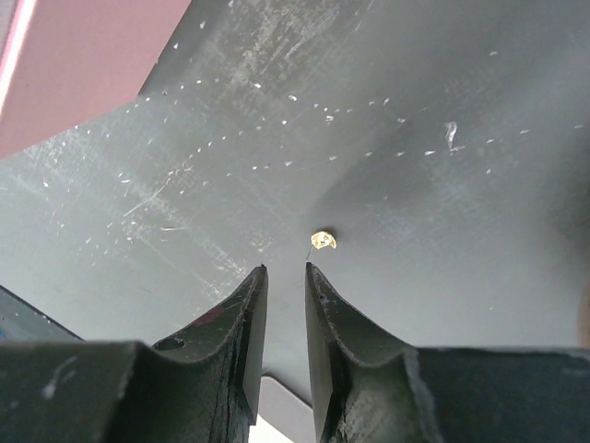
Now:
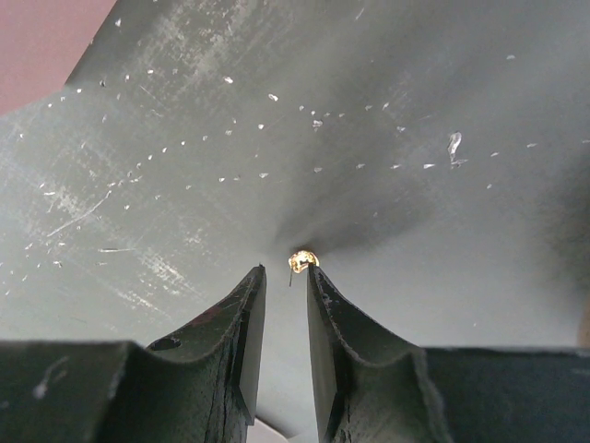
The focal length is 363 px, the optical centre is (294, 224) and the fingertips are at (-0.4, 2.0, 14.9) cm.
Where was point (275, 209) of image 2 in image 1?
[298, 193]
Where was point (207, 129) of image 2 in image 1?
[242, 126]
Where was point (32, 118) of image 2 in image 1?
[115, 122]
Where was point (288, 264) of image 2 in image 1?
[310, 242]
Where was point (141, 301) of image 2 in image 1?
[193, 274]
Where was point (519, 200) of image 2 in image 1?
[519, 184]
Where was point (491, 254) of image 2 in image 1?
[497, 236]
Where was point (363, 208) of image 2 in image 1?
[374, 191]
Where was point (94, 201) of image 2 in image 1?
[157, 187]
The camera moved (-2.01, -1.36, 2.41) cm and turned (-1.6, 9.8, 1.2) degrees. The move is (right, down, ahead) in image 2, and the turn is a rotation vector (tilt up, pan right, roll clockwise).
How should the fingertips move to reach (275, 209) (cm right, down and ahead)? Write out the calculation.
Same point in image 1: (298, 193)
Lens distortion: small
Without the rotation = (298, 193) rotated by (1.6, -9.8, -1.2) degrees = (235, 183)
Disparity in x = 235 - 275 = -40 px
Pixels from centre = 235 - 294 = -59 px
Depth = (focal length * move right - pixels from centre * move ahead) / disparity = (363 * (-2.01) - (-59) * 2.41) / (-40) = (-729.63 - (-142.19)) / (-40) = -587.44 / (-40) = 14.7 cm
Right of the camera = (x - centre x) * depth / focal length = (275 - 294) * 14.7 / 363 = -0.8 cm
Down from the camera = (y - centre y) * depth / focal length = (209 - 224) * 14.7 / 363 = -0.6 cm
Offset = (right, down, depth) - fingertips = (-0.8, -0.6, 14.7) - (-0.4, 2.0, 14.9) = (-0.4, -2.6, -0.2) cm
Between the fingers? no
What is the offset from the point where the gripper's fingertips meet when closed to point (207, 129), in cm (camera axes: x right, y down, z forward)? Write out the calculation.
Same point in image 1: (242, 126)
Lens distortion: small
Without the rotation = (242, 126) rotated by (1.6, -9.8, -1.2) degrees = (173, 113)
Disparity in x = 173 - 207 = -34 px
Pixels from centre = 173 - 294 = -121 px
Depth = (focal length * move right - pixels from centre * move ahead) / disparity = (363 * (-2.01) - (-121) * 2.41) / (-34) = (-729.63 - (-291.61)) / (-34) = -438.02 / (-34) = 12.9 cm
Right of the camera = (x - centre x) * depth / focal length = (207 - 294) * 12.9 / 363 = -3.1 cm
Down from the camera = (y - centre y) * depth / focal length = (129 - 224) * 12.9 / 363 = -3.4 cm
Offset = (right, down, depth) - fingertips = (-3.1, -3.4, 12.9) - (-0.4, 2.0, 14.9) = (-2.7, -5.4, -2.0) cm
Between the fingers? no
